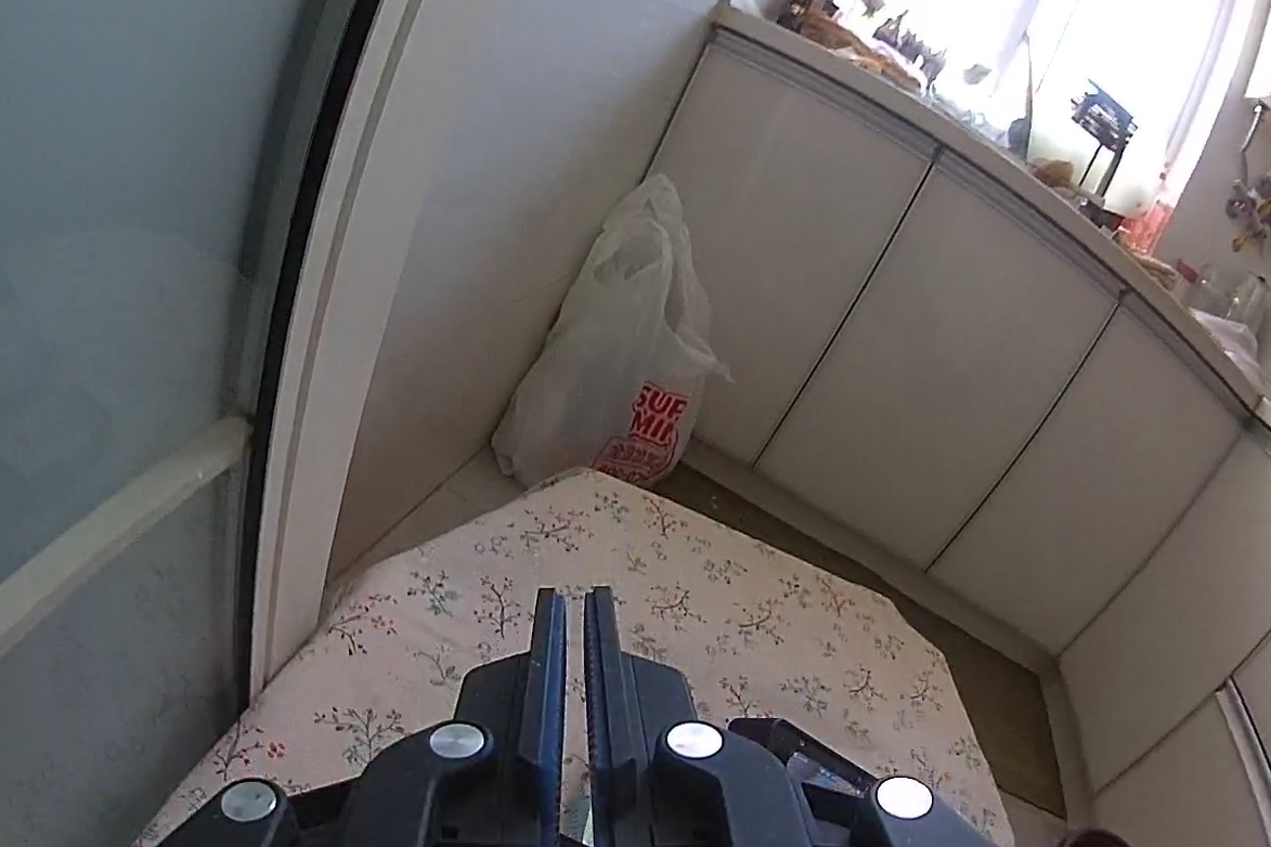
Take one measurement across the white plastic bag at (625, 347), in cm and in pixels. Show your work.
Physical size ≈ 24.8 cm
Opposite edges: (559, 312), (706, 391)
Size in the image = √((706 - 559)² + (391 - 312)²) = 167 px
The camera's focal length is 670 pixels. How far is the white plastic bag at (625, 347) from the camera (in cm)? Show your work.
Distance = focal length · physical size / size in the image = 670 · 24.8 / 167 = 99.5 cm
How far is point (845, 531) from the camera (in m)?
1.167
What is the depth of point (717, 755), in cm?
7.1
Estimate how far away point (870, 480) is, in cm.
110.7
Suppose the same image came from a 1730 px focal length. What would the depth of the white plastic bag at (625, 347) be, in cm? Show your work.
Distance = focal length · physical size / size in the image = 1730 · 24.8 / 167 = 256.9 cm
